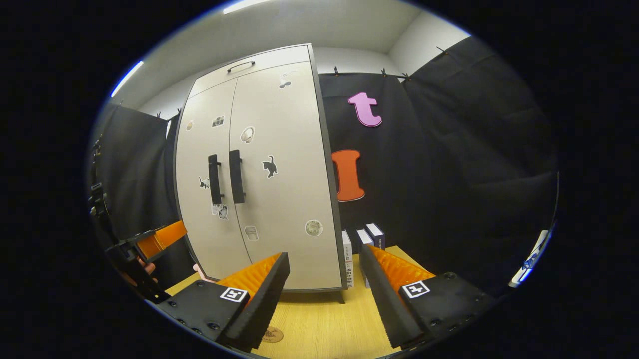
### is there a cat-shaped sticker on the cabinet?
Yes, a black one.

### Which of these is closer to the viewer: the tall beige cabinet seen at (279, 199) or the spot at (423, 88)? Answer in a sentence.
The tall beige cabinet seen at (279, 199) is the nearer one.

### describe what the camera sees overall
A tall pale cabinet with dark handles and stickers stands on a light wood surface, in front of black curtains. Two colourful letter shapes hang on the curtain to its right, with a few white and dark boxes below them. Black and orange gripper jaws reach in from the bottom of the view.

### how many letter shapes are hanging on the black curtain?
There are two letter shapes on the curtain.

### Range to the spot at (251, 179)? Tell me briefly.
About 38.4 cm from the camera.

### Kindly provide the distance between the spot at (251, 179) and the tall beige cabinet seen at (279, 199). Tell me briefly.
Best guess: 9.6 cm.

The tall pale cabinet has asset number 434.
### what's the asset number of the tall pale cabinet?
Its asset number is 434.

